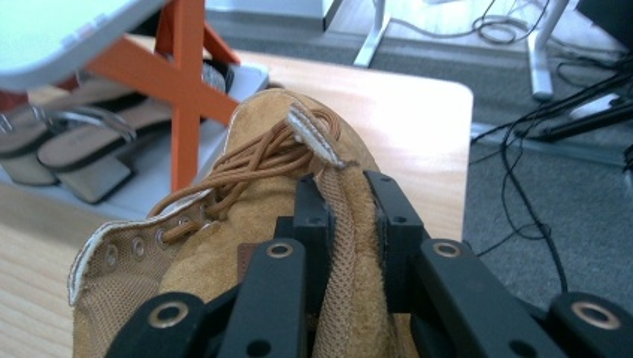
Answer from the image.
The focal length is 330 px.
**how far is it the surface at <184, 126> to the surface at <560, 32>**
1985 millimetres

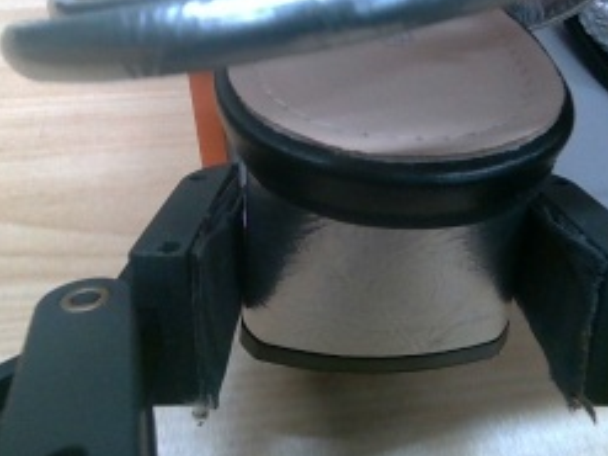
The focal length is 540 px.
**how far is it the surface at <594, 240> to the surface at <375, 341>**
39 millimetres

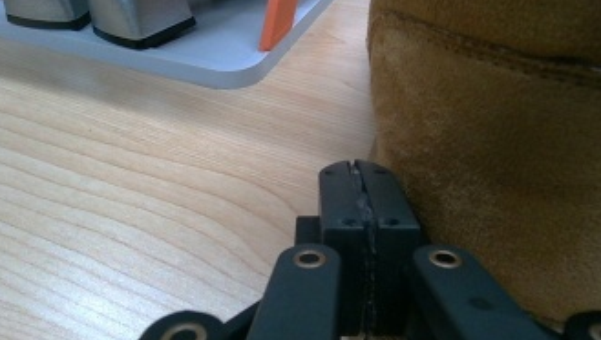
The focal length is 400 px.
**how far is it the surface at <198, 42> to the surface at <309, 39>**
78 millimetres

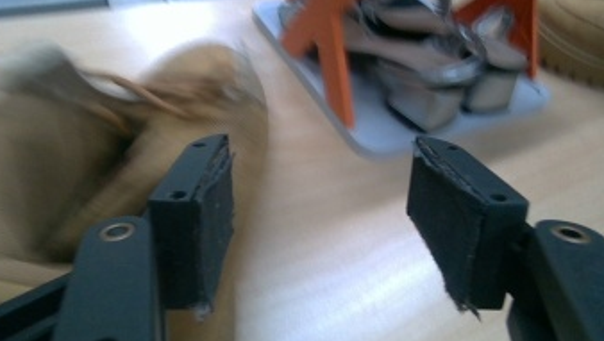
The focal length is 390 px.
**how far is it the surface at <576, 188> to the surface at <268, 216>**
266 millimetres

